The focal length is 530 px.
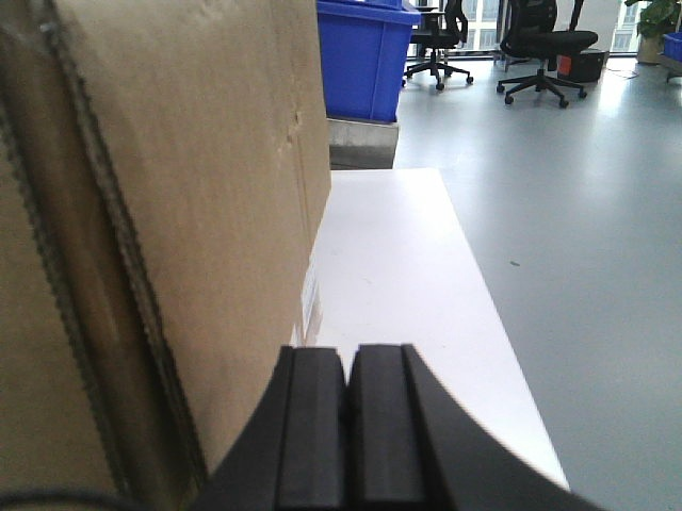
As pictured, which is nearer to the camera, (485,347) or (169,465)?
(169,465)

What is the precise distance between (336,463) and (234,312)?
8.0 cm

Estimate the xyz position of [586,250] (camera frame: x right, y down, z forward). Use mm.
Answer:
(953, 55, 2054)

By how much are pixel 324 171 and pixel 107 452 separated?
254mm

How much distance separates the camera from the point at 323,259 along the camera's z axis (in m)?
0.54

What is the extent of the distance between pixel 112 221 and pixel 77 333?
0.02 metres

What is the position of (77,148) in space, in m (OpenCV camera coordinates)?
(-0.042, -0.014, 0.084)

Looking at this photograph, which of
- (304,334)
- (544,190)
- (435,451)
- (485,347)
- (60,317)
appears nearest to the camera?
(435,451)

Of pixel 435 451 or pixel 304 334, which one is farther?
pixel 304 334

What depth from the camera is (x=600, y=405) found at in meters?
1.38

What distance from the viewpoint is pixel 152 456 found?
11.1cm

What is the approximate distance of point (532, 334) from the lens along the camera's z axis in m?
1.63

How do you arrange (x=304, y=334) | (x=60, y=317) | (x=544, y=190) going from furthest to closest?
(x=544, y=190), (x=304, y=334), (x=60, y=317)

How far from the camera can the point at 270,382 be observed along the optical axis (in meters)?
0.10

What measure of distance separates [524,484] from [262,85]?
16.0 centimetres

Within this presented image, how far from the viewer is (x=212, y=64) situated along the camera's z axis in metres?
0.14

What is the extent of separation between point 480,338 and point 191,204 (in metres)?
0.34

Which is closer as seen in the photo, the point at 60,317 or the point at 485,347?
the point at 60,317

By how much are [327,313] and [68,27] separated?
393 millimetres

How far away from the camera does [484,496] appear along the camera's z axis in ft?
0.20

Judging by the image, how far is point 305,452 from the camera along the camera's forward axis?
7.6 centimetres

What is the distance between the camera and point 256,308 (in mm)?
172

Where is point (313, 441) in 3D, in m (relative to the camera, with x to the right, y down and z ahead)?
(-0.004, 0.030, 0.079)
